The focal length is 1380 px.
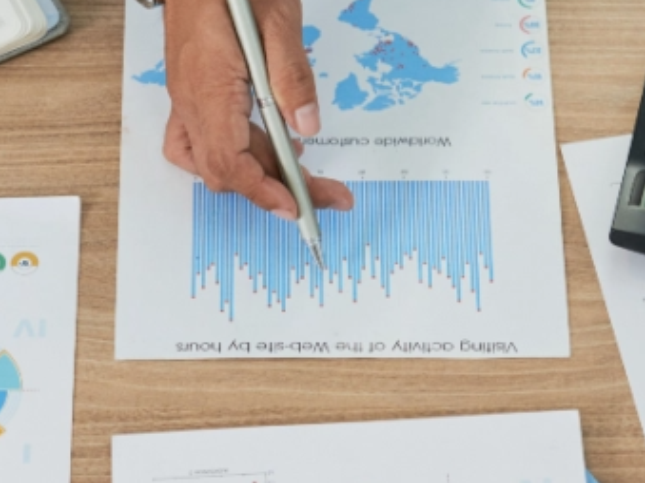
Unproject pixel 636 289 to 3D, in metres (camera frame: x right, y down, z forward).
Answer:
(0.19, 0.03, 0.85)

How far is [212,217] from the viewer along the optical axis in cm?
85

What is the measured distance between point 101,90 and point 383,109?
18 centimetres

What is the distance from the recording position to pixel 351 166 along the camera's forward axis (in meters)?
0.88

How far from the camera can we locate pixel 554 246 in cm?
86

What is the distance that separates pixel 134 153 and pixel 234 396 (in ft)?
0.58

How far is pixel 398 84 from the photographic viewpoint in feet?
2.96

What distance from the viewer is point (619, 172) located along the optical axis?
88 centimetres

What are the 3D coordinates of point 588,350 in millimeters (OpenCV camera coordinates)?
(156, 65, 830)

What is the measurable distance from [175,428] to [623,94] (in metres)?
0.36

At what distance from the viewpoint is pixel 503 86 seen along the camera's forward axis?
0.91 meters

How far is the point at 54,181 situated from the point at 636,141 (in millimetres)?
364

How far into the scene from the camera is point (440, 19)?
36.5 inches

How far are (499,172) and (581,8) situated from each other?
0.47ft

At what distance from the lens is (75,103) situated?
2.90 feet

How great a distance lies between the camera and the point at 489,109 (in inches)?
35.4

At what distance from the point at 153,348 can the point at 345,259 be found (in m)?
0.13

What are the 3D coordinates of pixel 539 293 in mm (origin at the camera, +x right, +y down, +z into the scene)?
(130, 32, 845)
